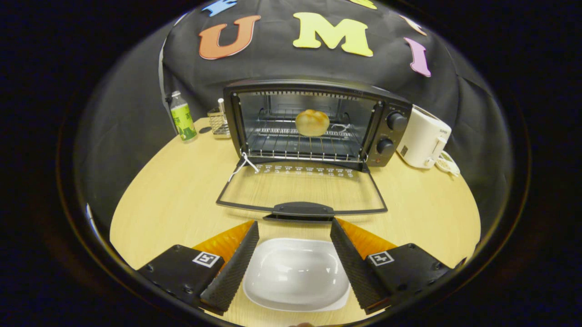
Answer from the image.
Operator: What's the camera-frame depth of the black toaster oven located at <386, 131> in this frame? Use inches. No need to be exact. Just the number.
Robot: 9
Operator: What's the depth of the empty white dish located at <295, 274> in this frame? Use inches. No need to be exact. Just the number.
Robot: 6
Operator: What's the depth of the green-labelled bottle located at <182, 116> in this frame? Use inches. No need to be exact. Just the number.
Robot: 13
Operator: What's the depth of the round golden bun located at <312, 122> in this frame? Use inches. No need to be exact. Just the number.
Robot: 11
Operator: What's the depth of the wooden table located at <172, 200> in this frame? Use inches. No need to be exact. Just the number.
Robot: 9
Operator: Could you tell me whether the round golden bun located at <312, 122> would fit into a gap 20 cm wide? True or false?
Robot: true
